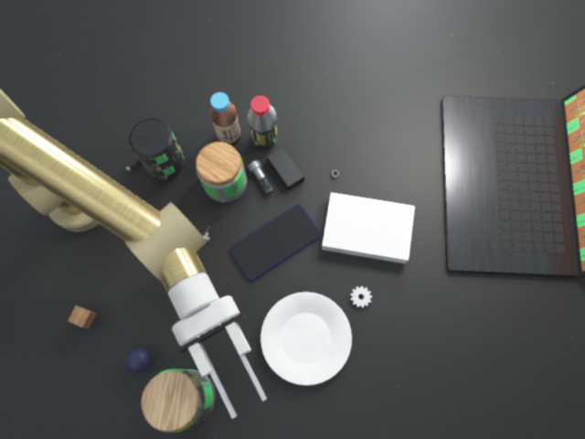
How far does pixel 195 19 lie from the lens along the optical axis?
3.617ft

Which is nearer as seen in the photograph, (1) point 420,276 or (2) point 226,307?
(2) point 226,307

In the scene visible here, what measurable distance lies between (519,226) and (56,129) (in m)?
0.891

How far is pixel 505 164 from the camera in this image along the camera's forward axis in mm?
995

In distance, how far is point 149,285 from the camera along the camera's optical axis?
949mm

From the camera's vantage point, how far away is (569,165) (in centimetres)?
99.1

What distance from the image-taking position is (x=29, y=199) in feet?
2.689

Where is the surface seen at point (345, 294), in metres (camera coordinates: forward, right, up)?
(0.942, 0.094, -0.133)

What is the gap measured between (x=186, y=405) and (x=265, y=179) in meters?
0.419

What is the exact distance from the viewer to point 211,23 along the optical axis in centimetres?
110.0

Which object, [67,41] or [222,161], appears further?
[67,41]

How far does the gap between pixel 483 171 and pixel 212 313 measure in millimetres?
570

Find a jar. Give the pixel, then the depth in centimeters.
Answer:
[177, 400], 75.4 centimeters

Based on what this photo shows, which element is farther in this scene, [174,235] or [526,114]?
[526,114]

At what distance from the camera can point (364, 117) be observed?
1.038 m

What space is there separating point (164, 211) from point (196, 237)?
6.1 cm

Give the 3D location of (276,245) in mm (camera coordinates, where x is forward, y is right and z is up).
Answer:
(959, -29, -47)

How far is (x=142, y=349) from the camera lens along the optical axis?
2.927ft
